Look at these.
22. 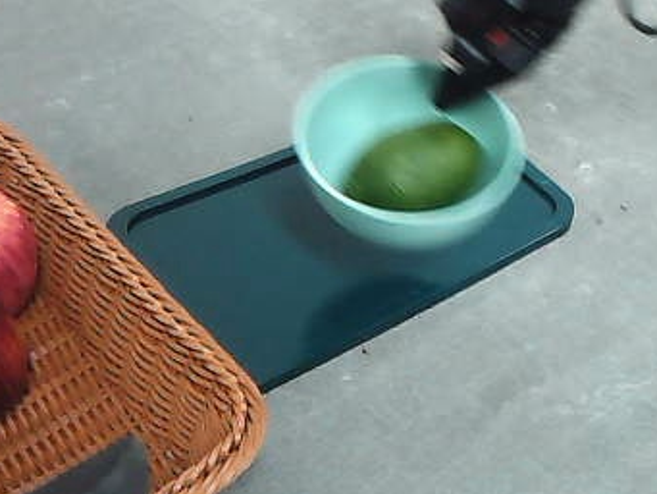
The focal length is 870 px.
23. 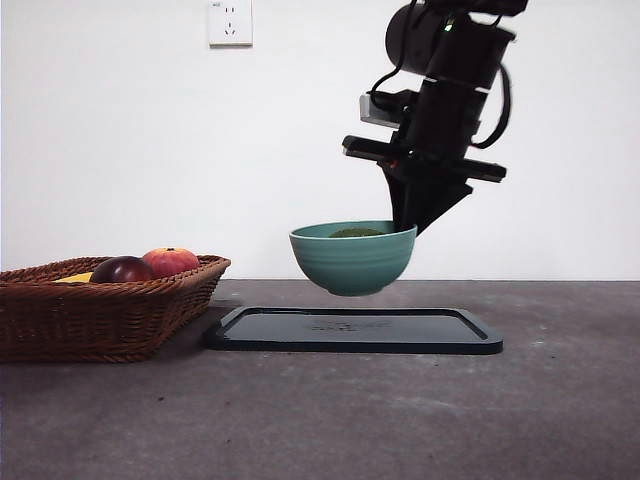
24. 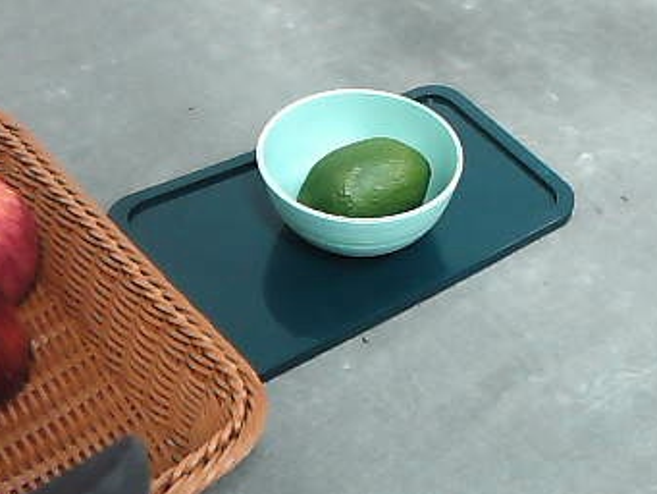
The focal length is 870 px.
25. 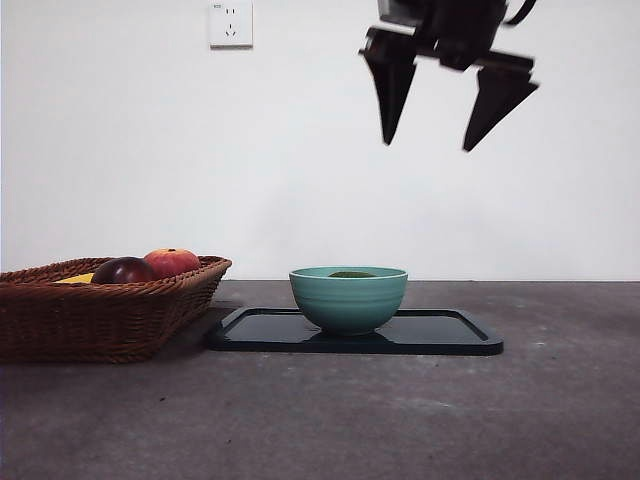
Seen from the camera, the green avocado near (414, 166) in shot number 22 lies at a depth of 503 millimetres.
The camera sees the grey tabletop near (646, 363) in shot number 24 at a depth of 476 millimetres.
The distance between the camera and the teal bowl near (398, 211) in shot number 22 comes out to 495 millimetres.
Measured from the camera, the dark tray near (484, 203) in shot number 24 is 562 millimetres away.
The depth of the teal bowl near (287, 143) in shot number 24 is 538 millimetres.
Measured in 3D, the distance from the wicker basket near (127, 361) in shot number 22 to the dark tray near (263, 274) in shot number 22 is 103 millimetres.
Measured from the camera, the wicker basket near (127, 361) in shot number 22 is 450 millimetres away.
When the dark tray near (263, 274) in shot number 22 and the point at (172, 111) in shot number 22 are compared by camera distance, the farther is the point at (172, 111) in shot number 22.
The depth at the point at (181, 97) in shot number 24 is 640 millimetres.
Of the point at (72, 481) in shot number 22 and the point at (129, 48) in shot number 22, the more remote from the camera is the point at (129, 48) in shot number 22.
